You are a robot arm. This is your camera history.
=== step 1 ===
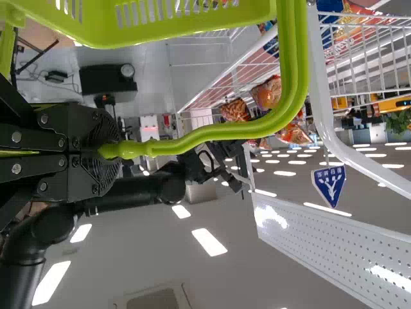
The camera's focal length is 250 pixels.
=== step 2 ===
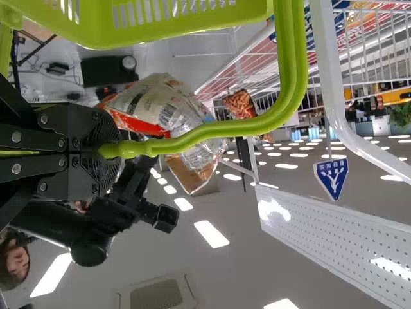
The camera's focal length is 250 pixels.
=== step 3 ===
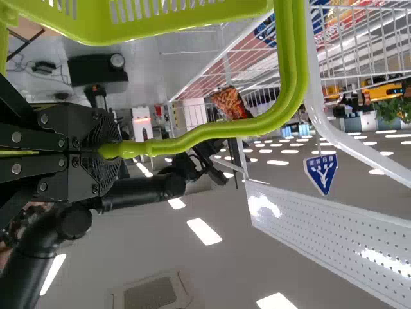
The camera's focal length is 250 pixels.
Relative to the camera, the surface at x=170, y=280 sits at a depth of 3.0 m.
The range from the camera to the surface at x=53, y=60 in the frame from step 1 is 2.5 m.
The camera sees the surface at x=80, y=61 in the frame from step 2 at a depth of 2.8 m.
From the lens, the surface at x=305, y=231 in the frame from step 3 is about 0.7 m away.
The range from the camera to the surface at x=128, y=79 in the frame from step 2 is 2.9 m.
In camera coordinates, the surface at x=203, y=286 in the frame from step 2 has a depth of 2.9 m.
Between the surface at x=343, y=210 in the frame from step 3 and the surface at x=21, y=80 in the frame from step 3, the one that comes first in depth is the surface at x=343, y=210 in the frame from step 3.
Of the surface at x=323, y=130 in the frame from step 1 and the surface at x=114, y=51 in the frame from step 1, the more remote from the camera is the surface at x=114, y=51 in the frame from step 1.
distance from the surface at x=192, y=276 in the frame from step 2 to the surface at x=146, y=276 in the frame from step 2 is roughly 0.6 m
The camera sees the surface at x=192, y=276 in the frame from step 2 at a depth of 3.2 m.
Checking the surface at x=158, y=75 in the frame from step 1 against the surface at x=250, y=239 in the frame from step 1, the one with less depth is the surface at x=158, y=75 in the frame from step 1.
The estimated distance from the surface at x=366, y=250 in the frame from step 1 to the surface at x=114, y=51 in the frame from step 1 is 2.7 m.
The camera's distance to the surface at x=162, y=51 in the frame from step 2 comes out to 2.9 m.
